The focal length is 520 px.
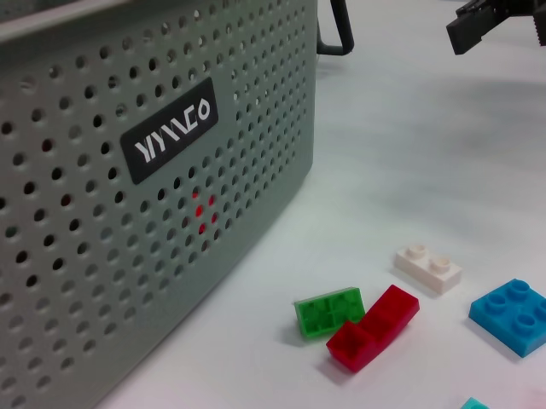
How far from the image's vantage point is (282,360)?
24.1 cm

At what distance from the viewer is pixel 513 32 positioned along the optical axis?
2.039 ft

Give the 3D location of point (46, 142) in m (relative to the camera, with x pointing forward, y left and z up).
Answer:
(0.163, 0.069, 0.020)

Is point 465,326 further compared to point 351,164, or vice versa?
point 351,164

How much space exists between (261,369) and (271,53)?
160 millimetres

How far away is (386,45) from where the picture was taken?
2.014 feet

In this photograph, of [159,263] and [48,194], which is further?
[159,263]

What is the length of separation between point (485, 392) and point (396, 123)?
0.265 m

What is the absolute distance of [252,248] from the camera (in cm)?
31.1

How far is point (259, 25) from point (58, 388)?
0.182 meters

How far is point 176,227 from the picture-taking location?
227mm

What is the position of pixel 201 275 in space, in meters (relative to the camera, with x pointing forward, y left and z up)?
(0.256, 0.032, -0.033)

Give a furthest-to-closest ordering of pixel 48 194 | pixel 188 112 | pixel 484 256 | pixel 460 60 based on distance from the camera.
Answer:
pixel 460 60
pixel 484 256
pixel 188 112
pixel 48 194

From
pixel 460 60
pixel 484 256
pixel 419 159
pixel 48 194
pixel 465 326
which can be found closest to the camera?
pixel 48 194

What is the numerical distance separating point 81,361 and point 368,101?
36.2cm

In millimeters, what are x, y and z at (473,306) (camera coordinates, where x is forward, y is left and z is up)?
(251, -98, -47)

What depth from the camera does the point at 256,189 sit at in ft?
0.937

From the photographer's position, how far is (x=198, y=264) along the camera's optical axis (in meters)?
0.250

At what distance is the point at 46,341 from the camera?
0.185 metres

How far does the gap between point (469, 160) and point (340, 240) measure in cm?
13.4

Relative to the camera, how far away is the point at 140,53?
0.187 meters

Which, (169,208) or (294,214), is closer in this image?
(169,208)

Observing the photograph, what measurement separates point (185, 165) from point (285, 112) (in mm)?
98
